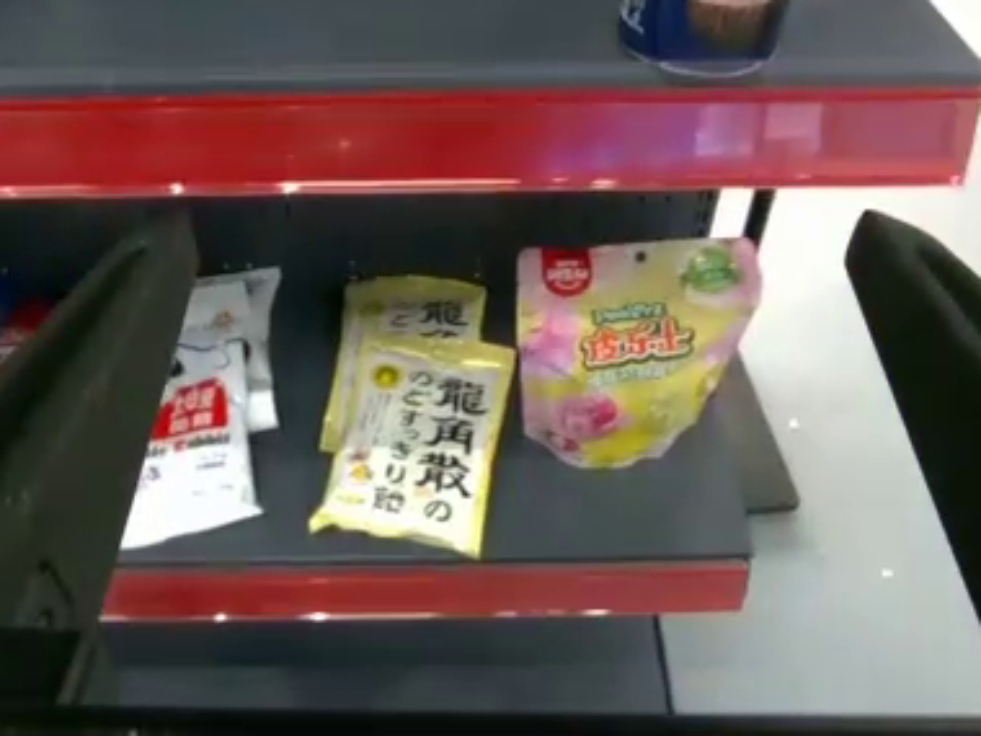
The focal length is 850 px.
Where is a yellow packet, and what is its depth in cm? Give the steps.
Location: (414, 427)
Edges: (353, 415), (498, 441)
Apparent span = √((498 − 353)² + (441 − 415)²) = 147 px
Actual span ≈ 12.0 cm
Depth = focal length × actual span / apparent span = 850 × 12.0 / 147 = 69.4 cm
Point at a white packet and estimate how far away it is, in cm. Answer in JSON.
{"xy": [200, 440], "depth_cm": 67.7}
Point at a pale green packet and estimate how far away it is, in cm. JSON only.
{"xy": [633, 347], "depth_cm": 61.4}
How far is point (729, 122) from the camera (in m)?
0.332
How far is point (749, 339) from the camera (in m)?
1.445
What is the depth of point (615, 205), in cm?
77.9
